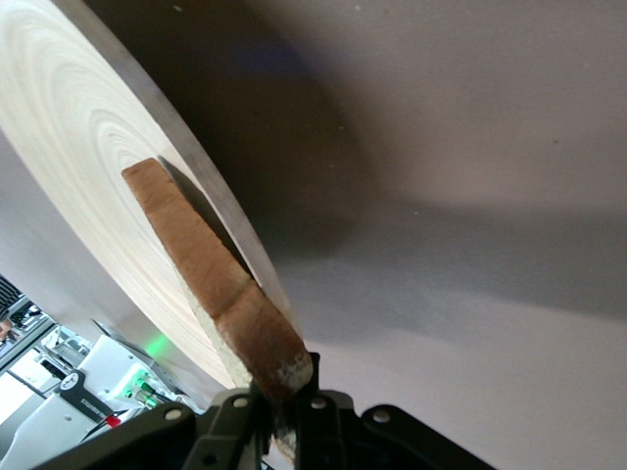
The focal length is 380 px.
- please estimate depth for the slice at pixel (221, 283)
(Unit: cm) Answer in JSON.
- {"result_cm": 12.6}
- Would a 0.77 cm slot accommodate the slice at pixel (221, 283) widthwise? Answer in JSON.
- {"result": false}
